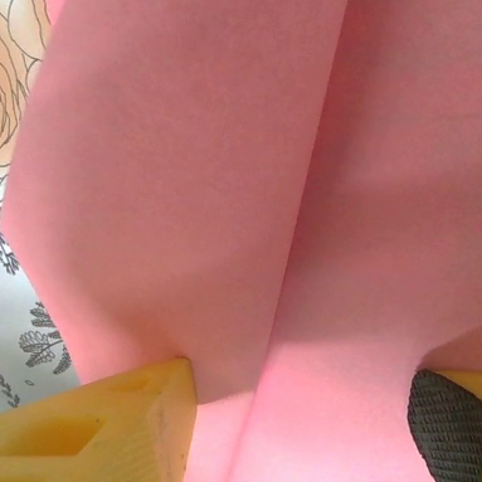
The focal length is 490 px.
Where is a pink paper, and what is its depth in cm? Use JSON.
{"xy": [165, 149], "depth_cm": 8.3}
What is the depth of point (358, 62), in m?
0.074
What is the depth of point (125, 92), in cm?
8.1
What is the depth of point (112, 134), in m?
0.084
